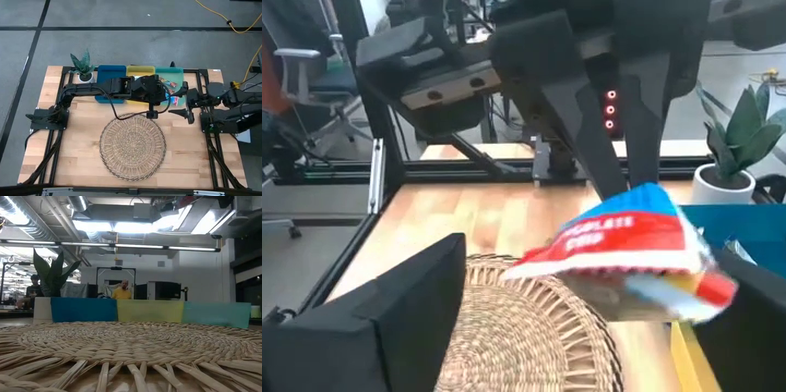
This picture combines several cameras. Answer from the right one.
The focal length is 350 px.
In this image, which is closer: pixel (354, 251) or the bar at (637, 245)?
the bar at (637, 245)

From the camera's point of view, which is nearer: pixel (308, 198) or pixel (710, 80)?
pixel (308, 198)

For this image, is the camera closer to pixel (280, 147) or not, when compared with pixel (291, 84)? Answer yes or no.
yes

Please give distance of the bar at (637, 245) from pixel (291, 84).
321.3 centimeters

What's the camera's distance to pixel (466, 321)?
47.1 centimeters

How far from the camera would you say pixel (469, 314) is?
48.1 centimeters

